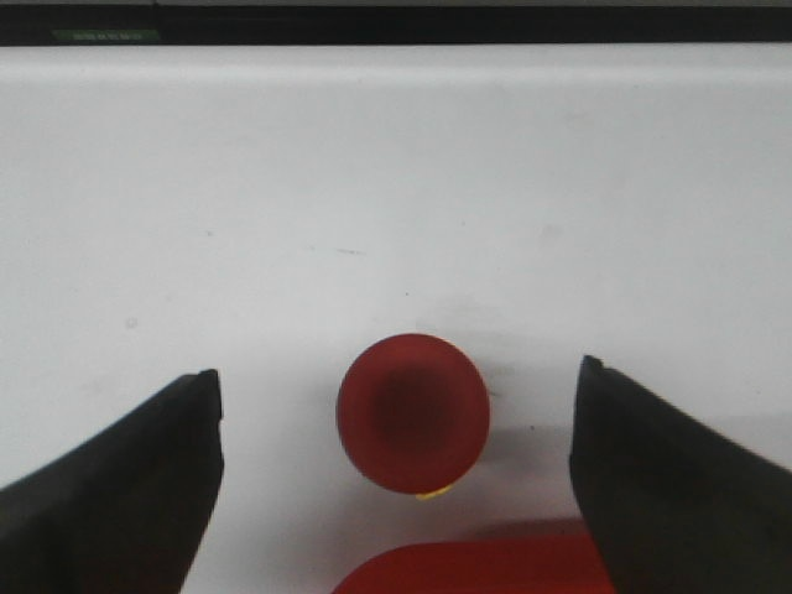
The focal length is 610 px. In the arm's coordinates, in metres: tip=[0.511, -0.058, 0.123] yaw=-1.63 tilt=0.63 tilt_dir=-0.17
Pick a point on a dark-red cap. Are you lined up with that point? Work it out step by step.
Dark-red cap: at (413, 412)
Where the gripper would land if lowered straight down: (381, 444)
Error right in the picture ≈ 0.007 m
Error up in the picture ≈ 0.007 m
Picture right, in the arm's axes = (cos(yaw), sin(yaw)) = (cos(-1.63), sin(-1.63)) = (-0.059, -0.998)
Picture up, in the arm's axes = (-sin(yaw), cos(yaw)) = (0.998, -0.059)
Move = error right × picture right + error up × picture up = 0.007 × (-0.059, -0.998) + 0.007 × (0.998, -0.059) = (0.007, -0.007) m
Goal = tip + move = (0.511, -0.058) + (0.007, -0.007) = (0.518, -0.065) m
Distance to move = √(0.007² + (-0.007)²) = 0.010 m
Lined up (within 0.02 m)? 0.010 < 0.02, so yes
